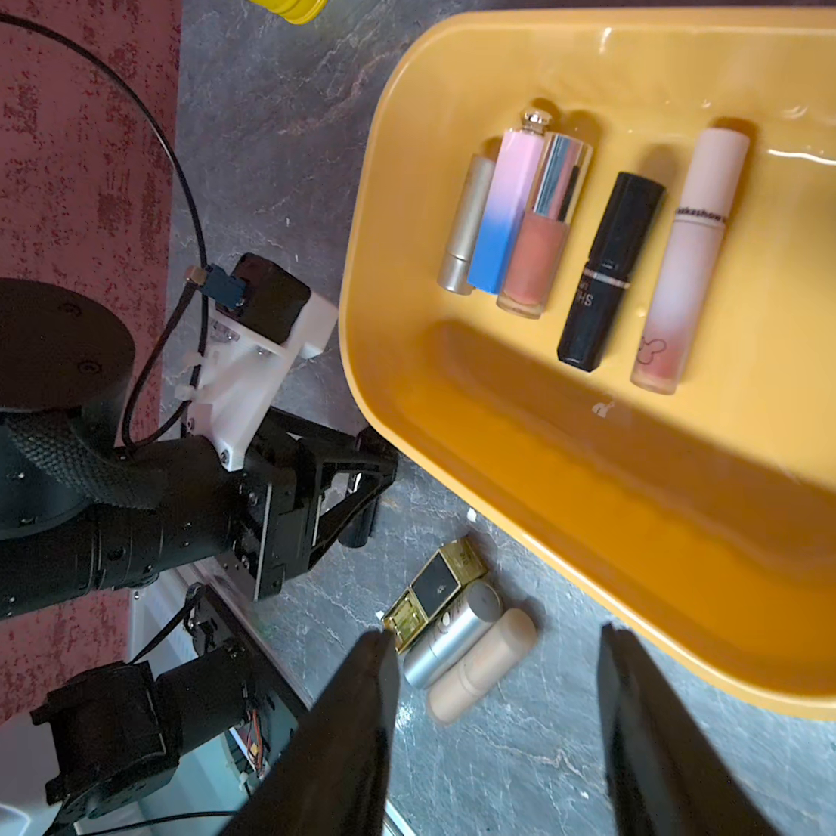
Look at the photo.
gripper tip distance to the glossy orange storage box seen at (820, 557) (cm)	14
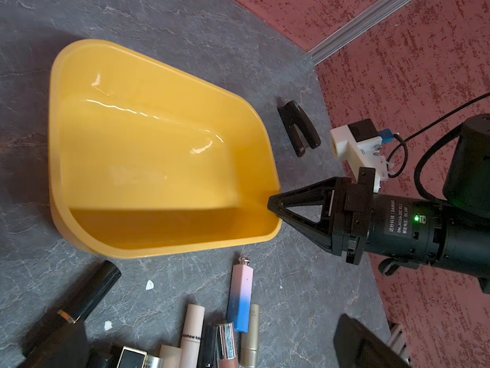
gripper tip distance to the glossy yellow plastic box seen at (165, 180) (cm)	22
